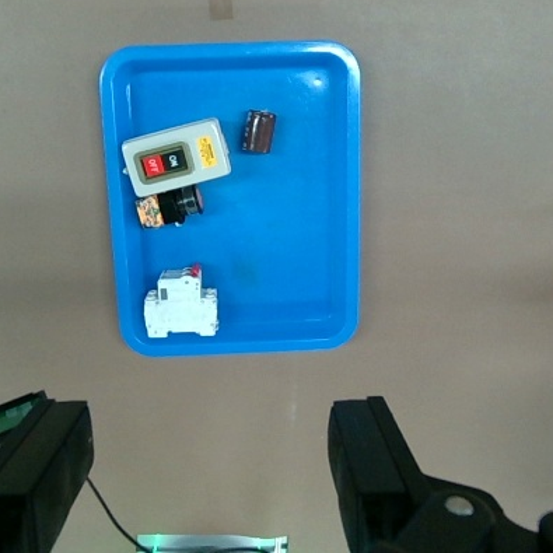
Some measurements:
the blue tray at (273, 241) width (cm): 26
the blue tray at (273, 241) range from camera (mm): 613
